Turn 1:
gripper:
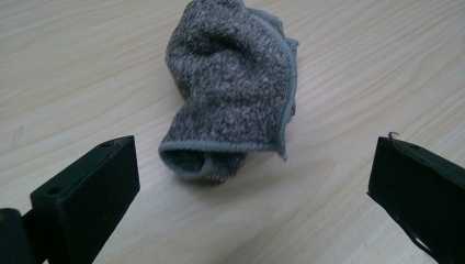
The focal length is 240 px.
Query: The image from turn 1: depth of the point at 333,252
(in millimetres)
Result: approx. 140 millimetres
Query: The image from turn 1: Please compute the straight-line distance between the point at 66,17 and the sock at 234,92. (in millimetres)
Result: approx. 248 millimetres
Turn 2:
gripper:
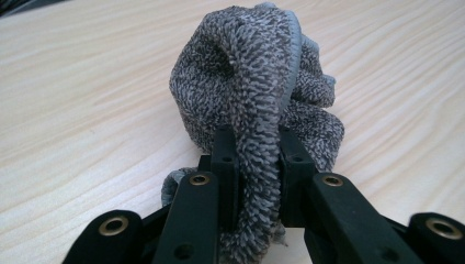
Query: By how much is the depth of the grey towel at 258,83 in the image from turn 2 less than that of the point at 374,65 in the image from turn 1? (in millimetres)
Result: 135 millimetres
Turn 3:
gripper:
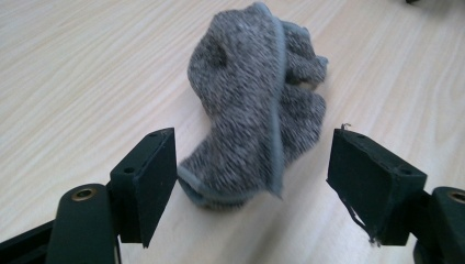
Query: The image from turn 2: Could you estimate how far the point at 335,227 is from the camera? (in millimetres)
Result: approx. 57 millimetres
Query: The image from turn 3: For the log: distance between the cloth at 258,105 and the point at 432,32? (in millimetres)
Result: approx. 244 millimetres
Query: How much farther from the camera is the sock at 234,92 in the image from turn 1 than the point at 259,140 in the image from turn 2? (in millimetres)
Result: 52 millimetres
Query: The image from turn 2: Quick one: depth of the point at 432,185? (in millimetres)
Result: approx. 158 millimetres
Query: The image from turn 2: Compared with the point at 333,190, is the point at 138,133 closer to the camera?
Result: nope
